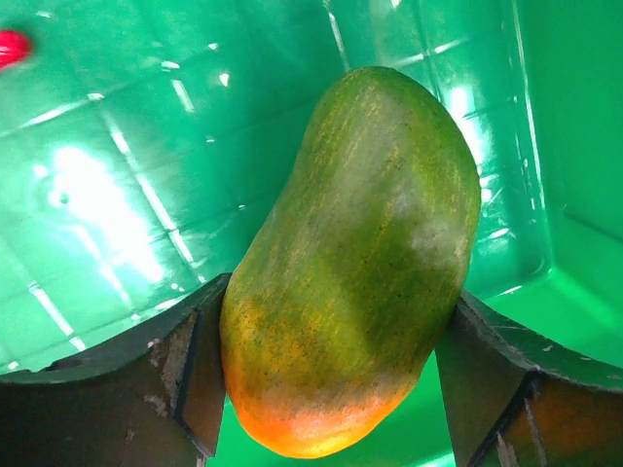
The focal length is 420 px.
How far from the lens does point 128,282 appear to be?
0.164 meters

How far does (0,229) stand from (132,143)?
5.7 cm

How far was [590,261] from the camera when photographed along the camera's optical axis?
0.156 meters

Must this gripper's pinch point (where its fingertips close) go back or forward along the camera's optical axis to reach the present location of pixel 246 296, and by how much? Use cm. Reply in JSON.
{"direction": "back", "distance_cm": 4.0}

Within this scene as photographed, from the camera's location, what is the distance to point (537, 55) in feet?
0.459

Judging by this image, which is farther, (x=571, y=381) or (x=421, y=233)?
(x=421, y=233)

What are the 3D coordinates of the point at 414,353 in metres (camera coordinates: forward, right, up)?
(0.111, 0.027, -0.032)

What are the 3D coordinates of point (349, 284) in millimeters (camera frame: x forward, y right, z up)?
(102, 9, -12)

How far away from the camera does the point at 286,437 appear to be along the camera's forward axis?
0.112m

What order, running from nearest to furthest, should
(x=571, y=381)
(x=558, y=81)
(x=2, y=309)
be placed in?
(x=571, y=381) → (x=558, y=81) → (x=2, y=309)

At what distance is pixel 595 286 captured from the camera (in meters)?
0.159

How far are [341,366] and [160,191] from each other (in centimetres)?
9.1

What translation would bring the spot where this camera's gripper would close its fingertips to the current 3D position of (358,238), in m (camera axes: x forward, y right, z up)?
(-0.048, 0.004, 0.018)

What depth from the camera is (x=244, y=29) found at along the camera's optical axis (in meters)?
0.134

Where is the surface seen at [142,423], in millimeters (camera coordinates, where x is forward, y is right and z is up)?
(75, -30, -34)

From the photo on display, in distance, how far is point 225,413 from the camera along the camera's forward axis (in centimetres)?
17.7

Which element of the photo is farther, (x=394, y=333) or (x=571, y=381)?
(x=394, y=333)

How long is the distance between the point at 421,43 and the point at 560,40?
0.142 ft

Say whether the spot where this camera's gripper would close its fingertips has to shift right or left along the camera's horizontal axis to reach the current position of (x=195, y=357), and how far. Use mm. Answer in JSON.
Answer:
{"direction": "left", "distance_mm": 35}

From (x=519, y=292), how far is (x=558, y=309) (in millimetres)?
18

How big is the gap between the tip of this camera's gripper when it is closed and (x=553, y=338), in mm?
90

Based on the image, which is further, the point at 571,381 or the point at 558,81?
the point at 558,81

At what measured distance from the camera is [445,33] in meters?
0.141

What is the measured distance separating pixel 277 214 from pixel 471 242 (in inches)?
2.05

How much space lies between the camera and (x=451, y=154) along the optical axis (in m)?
0.102

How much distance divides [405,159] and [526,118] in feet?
0.283

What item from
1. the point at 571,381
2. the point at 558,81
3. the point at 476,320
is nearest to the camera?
the point at 571,381
